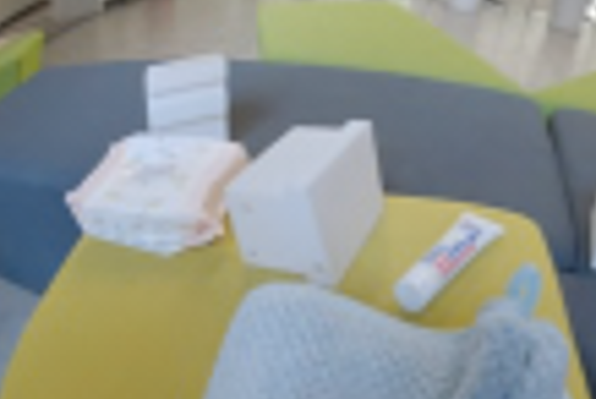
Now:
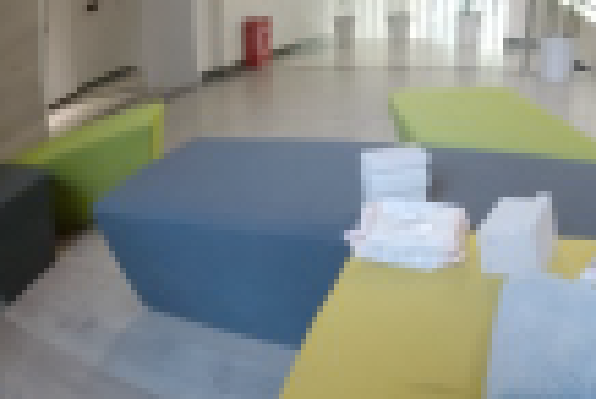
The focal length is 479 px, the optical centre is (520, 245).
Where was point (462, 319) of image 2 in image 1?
[184, 360]
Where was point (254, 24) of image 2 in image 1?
out of view
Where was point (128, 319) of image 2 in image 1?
out of view
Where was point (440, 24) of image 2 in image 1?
out of view
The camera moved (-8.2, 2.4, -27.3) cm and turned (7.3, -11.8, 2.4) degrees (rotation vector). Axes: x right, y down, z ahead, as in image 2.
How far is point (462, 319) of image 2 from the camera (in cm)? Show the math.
Match in image 1: (184, 360)
Lens distortion: too large to triangulate
Depth ≈ 52.4 cm
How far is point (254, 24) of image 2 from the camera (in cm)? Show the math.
Match in image 1: out of view, so can't triangulate
Depth ≈ 443.9 cm
